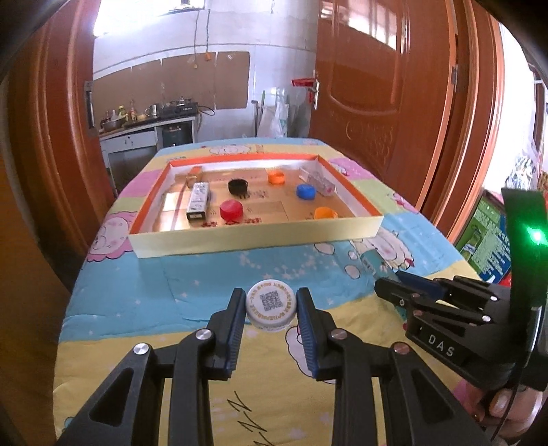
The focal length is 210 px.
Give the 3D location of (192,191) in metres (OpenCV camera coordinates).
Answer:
(-0.116, -0.070, 0.286)

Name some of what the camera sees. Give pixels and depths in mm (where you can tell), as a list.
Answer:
- black cap [237,186]: 310 mm
- red cap [231,210]: 258 mm
- small clear block [320,181]
- blue cap [306,191]: 308 mm
- white bottle cap [271,306]: 109 mm
- patterned quilt [205,274]: 194 mm

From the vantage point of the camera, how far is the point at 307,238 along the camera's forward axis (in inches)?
9.10

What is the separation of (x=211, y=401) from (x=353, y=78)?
1.05 m

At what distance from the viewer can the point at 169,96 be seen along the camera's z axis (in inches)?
61.68

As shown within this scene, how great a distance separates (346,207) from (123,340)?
1.071 feet

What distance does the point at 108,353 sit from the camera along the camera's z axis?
0.11 metres

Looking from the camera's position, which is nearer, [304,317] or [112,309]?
[304,317]

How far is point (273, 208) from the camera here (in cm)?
28.7

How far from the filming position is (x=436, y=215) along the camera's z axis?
20.53 inches

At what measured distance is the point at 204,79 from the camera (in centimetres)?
156.7

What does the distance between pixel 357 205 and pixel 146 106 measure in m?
2.29

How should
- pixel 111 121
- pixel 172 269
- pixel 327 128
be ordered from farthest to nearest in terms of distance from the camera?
pixel 111 121 > pixel 327 128 > pixel 172 269

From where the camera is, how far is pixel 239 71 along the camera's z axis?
5.291ft

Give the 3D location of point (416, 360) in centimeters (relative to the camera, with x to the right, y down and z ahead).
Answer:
(5.2, 4.3, 5.3)

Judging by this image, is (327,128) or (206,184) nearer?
(206,184)

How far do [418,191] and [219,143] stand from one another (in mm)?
646

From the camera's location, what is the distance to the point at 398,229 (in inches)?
10.92
